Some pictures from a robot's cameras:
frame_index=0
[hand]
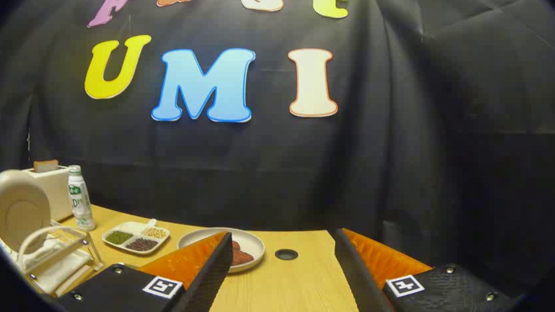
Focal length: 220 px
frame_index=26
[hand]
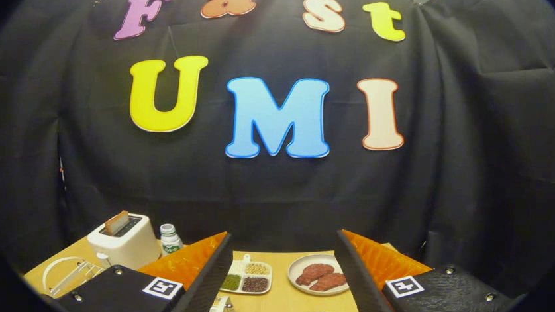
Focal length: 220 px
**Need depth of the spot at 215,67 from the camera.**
About 25 in from the camera.

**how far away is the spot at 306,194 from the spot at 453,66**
Around 33 in.

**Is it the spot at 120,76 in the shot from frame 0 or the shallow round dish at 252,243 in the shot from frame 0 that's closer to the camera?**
The closer one is the shallow round dish at 252,243 in the shot from frame 0.

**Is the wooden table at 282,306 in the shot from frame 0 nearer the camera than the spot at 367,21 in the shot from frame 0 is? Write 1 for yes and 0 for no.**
1

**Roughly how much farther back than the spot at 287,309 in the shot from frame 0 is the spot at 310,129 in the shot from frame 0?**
Something like 17 in.

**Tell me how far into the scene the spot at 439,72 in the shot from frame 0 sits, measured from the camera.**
Depth: 19 in.

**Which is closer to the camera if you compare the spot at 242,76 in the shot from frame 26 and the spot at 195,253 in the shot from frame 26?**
The spot at 195,253 in the shot from frame 26 is nearer the lens.

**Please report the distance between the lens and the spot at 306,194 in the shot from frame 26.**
The spot at 306,194 in the shot from frame 26 sits about 28 in away.

